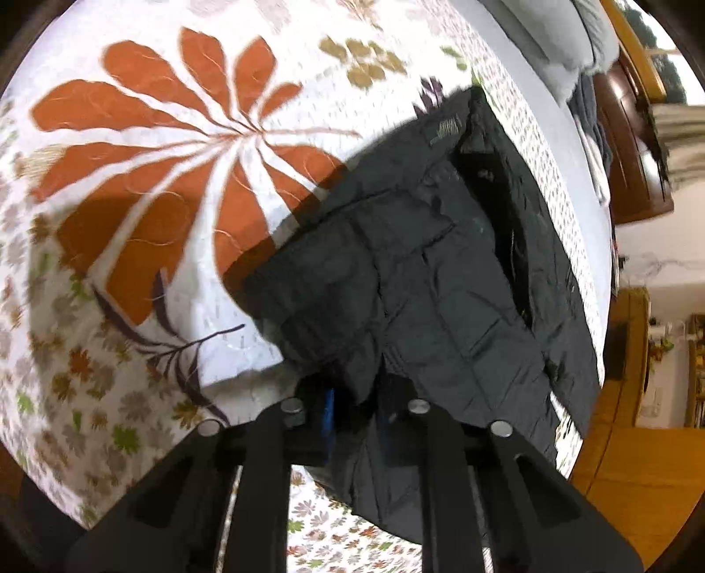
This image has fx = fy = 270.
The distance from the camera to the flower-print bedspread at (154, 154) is 7.4 centimeters.
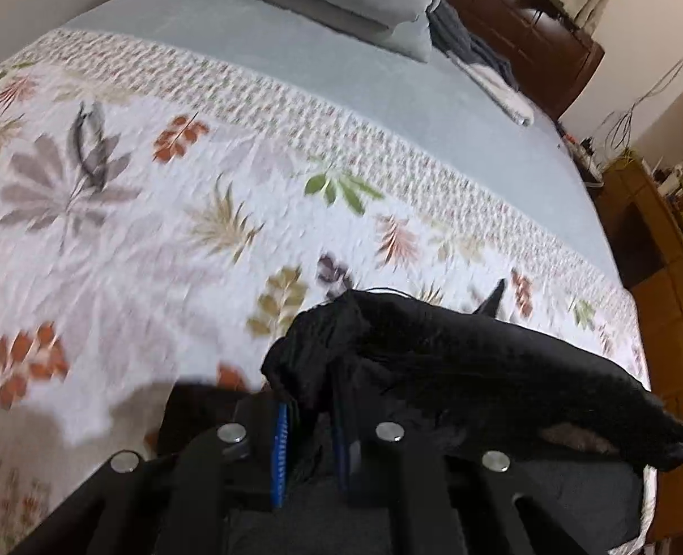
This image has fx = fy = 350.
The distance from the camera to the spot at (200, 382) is 25.5 centimeters.
